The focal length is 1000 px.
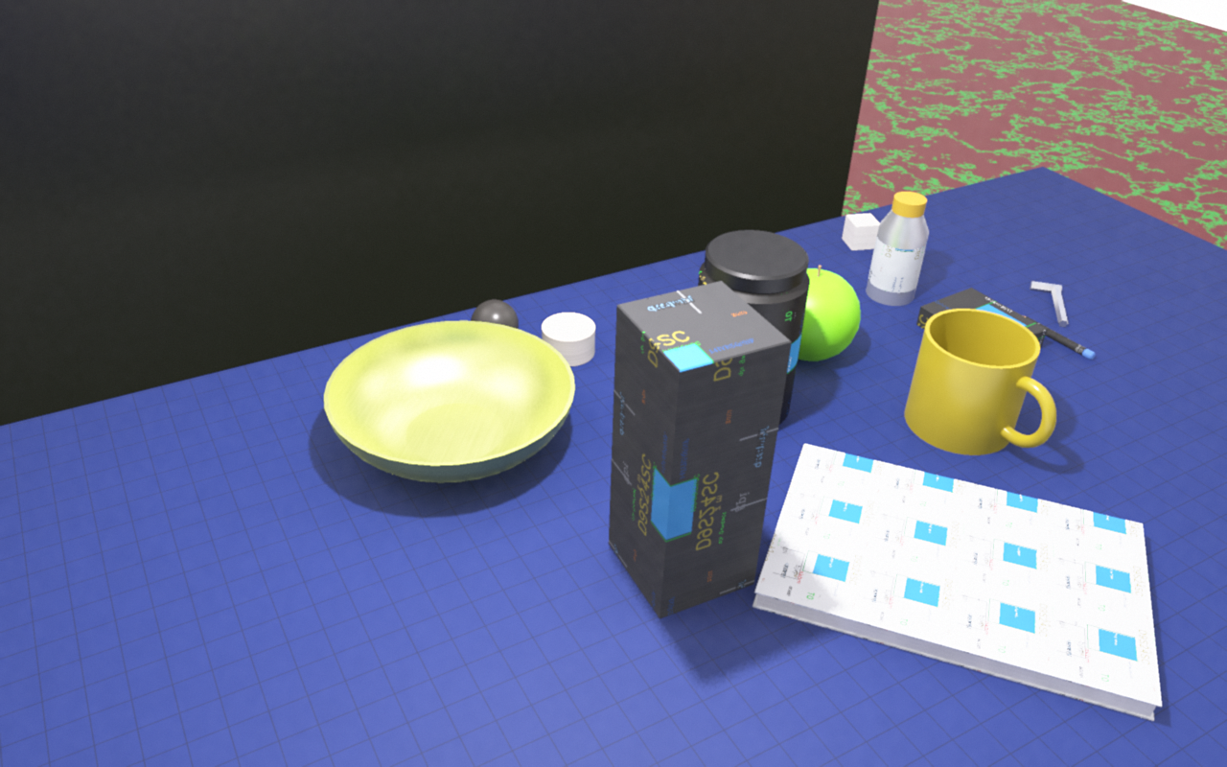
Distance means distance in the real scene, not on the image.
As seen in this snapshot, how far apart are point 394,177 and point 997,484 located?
804 mm

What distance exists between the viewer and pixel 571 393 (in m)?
0.76

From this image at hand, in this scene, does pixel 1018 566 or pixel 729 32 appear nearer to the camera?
pixel 1018 566

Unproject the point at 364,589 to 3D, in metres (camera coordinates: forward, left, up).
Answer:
(0.659, 0.164, -0.136)

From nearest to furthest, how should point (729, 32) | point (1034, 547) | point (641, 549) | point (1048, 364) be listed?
point (641, 549)
point (1034, 547)
point (1048, 364)
point (729, 32)

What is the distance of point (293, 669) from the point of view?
60.5 cm

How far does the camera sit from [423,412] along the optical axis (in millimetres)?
811

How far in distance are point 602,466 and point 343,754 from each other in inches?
11.47

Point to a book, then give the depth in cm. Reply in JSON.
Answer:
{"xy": [967, 577], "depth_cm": 66.4}

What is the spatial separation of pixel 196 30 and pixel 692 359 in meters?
0.77

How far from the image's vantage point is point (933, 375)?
77.6 centimetres

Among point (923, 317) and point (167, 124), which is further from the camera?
point (167, 124)

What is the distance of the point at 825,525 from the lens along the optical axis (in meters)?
0.70

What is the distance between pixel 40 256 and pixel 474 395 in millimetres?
576

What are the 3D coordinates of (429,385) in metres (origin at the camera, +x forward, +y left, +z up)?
(0.832, 0.153, -0.002)

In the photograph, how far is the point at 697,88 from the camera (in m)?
1.39

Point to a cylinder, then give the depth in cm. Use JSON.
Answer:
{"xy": [570, 337], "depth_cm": 86.7}

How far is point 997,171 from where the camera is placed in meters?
3.33

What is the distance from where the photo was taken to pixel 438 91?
3.941 feet
